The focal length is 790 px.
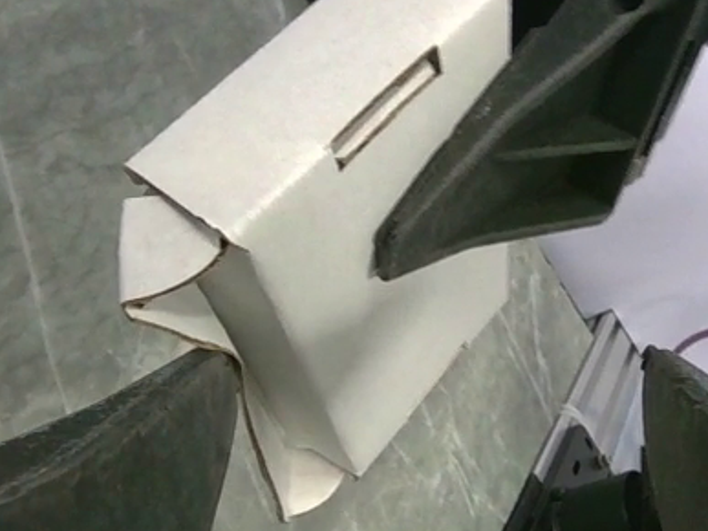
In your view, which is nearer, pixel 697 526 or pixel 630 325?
pixel 697 526

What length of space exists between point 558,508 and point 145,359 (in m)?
0.29

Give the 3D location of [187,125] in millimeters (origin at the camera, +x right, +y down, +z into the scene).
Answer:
(-28, -24, 142)

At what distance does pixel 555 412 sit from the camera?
599mm

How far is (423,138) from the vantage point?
6.39 inches

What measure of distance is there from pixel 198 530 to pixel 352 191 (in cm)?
6.5

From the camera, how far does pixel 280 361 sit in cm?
17.1

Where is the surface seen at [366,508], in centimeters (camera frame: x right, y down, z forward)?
(0.8, 12.6, 41.3)

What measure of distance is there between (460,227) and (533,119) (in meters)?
0.03

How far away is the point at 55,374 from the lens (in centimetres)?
32.8

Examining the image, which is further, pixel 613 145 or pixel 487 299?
pixel 487 299

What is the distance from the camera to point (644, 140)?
19.8 centimetres

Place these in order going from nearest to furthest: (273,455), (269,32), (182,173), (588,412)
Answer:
(182,173)
(273,455)
(269,32)
(588,412)

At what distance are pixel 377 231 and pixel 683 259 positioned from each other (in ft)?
2.01

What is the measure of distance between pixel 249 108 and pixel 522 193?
0.259 ft

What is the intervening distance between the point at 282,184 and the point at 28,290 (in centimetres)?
23.2

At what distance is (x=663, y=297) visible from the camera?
0.72 metres

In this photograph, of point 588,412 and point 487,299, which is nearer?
point 487,299

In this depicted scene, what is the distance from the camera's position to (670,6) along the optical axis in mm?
176

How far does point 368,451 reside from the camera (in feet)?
0.73

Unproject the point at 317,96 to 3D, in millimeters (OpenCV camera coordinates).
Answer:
(-6, -30, 143)

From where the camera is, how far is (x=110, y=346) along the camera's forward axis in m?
0.35

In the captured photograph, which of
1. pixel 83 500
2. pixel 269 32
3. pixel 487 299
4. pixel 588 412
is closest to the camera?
pixel 83 500
